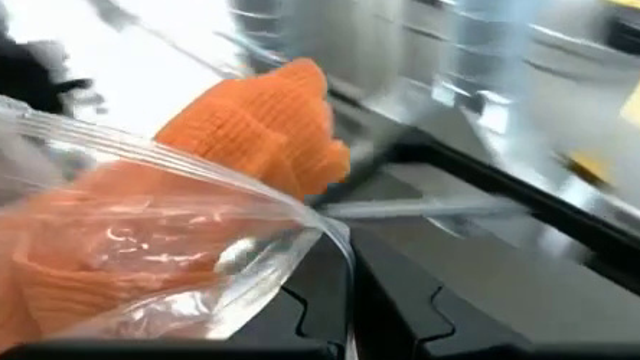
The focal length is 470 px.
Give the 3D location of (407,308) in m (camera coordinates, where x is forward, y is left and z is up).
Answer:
(0.068, -0.012, -0.018)

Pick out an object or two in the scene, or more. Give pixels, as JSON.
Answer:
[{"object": "crinkled clear plastic bag", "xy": [153, 215]}]

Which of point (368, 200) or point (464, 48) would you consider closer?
point (368, 200)

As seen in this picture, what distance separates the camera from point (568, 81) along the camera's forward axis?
1629 millimetres

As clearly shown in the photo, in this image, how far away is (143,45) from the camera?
3.65 meters

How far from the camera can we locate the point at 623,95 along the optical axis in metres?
1.56

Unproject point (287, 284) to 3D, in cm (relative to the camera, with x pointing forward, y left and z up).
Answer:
(7.5, 0.5, -1.7)

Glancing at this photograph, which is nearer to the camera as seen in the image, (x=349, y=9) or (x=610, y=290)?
(x=610, y=290)

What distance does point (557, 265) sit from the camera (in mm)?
618

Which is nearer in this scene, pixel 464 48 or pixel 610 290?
pixel 610 290

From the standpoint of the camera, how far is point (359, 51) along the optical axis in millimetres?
2620

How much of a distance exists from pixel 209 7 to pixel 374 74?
1171 millimetres

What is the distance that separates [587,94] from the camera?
1.62m

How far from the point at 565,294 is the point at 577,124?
1.33m

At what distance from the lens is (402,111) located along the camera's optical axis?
2.11 m

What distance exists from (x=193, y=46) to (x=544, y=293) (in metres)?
3.14

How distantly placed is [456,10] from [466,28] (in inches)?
2.72

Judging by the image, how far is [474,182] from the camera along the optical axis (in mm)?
732
